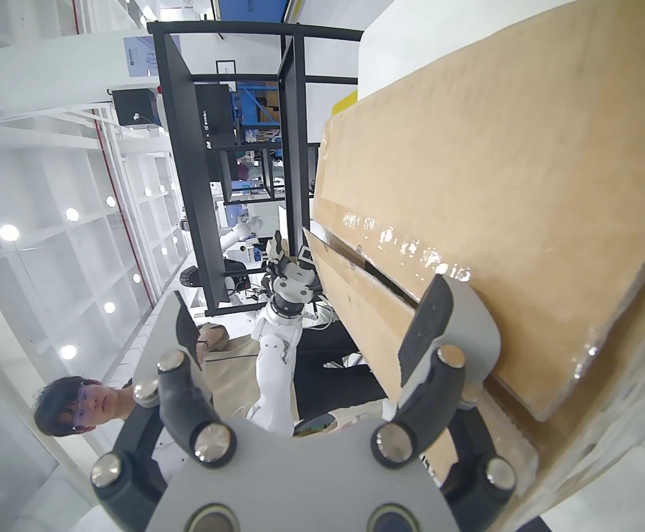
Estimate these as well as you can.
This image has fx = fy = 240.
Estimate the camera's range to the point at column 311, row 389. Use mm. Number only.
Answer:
771
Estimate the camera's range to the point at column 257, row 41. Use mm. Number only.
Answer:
2848
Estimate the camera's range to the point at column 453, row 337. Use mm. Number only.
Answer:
76
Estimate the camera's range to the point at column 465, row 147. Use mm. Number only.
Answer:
100
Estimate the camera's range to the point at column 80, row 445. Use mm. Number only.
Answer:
2229
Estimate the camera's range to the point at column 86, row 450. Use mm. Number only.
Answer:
2256
